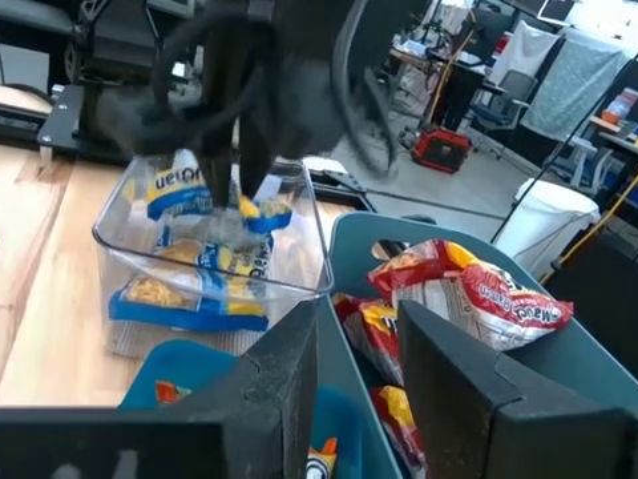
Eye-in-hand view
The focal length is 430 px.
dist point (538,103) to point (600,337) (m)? Around 3.84 meters.
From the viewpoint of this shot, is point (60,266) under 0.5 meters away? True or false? true
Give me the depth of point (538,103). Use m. Point (538,103) sits about 4.93 meters away.
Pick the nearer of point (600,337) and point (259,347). Looks like point (259,347).
